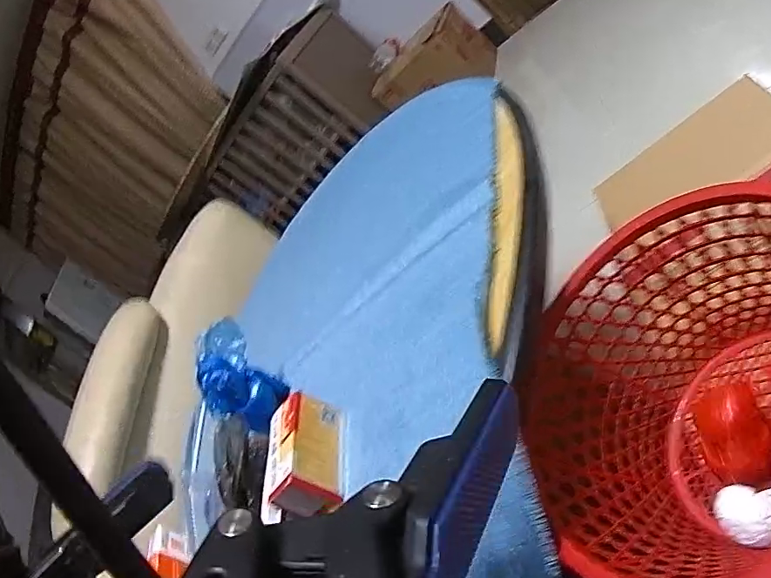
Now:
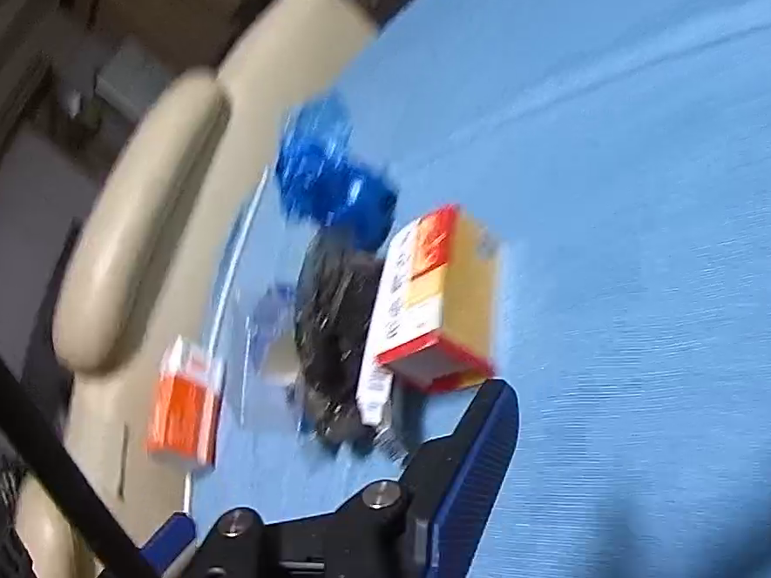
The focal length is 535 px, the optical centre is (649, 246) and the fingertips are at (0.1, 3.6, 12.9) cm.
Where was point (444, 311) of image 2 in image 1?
[296, 461]
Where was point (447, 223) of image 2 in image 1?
[296, 403]
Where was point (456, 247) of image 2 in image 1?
[302, 418]
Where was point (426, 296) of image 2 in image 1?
[287, 453]
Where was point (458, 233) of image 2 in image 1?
[303, 409]
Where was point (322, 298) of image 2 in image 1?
[231, 464]
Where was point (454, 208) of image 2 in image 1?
[299, 392]
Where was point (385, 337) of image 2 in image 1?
[271, 485]
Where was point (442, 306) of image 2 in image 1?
[294, 458]
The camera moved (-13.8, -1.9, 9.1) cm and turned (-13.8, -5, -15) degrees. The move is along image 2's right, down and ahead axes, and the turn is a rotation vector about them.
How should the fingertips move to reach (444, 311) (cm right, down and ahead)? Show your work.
Match in image 1: (296, 461)
Lens distortion: too large to triangulate
Estimated depth ~ 23.0 cm
Right of the camera ~ -9.4 cm
Down from the camera ~ 3.0 cm
Offset = (right, down, depth) - fingertips = (-9.4, 3.0, 23.0) - (0.1, 3.6, 12.9) = (-9.5, -0.6, 10.1) cm
Between the fingers? no
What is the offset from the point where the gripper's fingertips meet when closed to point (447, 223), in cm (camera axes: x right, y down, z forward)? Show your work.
Match in image 1: (296, 403)
Lens distortion: too large to triangulate
Estimated depth ~ 25.3 cm
Right of the camera ~ -10.1 cm
Down from the camera ~ -1.1 cm
Offset = (right, down, depth) - fingertips = (-10.1, -1.1, 25.3) - (0.1, 3.6, 12.9) = (-10.2, -4.7, 12.4) cm
Between the fingers? no
